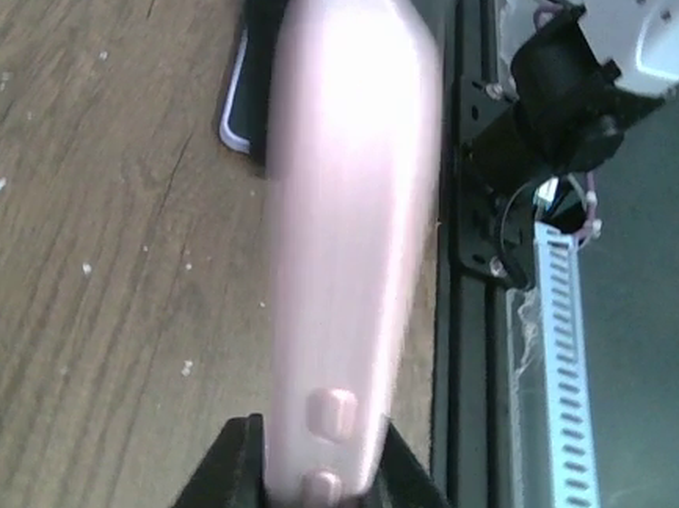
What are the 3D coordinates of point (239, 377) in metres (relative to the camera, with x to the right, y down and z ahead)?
(-0.057, 0.069, 0.347)

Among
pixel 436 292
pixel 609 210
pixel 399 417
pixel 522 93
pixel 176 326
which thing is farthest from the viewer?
pixel 609 210

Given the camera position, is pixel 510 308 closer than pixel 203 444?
No

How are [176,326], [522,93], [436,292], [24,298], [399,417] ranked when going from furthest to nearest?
[436,292] > [522,93] > [399,417] > [176,326] > [24,298]

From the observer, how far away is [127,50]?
40.8cm

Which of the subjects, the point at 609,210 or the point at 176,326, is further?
the point at 609,210

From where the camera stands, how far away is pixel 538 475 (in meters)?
0.41

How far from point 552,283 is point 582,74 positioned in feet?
0.58

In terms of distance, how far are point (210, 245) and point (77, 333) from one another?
0.311ft

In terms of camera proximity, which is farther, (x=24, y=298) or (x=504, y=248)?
(x=504, y=248)

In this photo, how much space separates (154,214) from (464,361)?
225mm

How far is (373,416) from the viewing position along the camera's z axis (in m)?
0.07

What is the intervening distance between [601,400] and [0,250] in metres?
0.41

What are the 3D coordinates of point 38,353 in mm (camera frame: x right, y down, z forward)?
(-153, 51, 304)

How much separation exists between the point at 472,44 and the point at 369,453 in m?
0.58

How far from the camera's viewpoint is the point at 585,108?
383mm

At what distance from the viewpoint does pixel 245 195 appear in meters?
0.40

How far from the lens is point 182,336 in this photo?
1.121 ft

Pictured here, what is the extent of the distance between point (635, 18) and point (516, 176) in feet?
0.46

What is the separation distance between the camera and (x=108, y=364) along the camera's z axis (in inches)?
12.50

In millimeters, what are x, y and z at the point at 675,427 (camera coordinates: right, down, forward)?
(254, 131, 484)

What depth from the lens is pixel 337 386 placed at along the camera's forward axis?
0.06 metres

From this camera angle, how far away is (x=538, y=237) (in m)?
0.51
